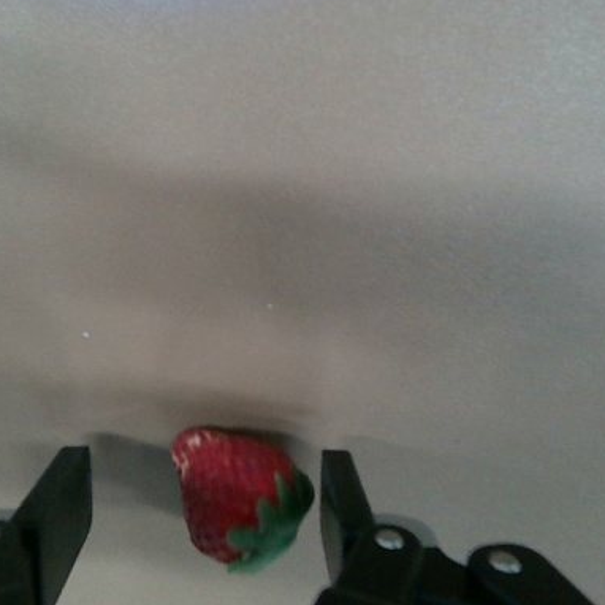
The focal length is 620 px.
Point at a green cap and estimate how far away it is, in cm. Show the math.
Pixel: (277, 525)
Edges: (233, 571), (309, 479)
Size in pixels = √((309 - 233)² + (571 - 479)²) = 119 px
Actual size ≈ 2.7 cm
Distance = focal length · actual size / size in pixels = 620 · 2.7 / 119 = 14.1 cm
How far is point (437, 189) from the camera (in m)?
0.144
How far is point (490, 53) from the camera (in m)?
0.135
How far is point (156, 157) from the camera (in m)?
0.140
